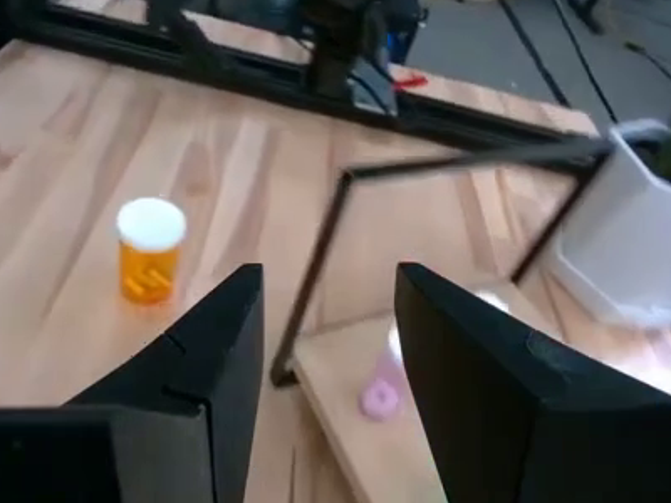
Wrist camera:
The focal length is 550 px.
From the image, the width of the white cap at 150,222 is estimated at 1.7 inches.
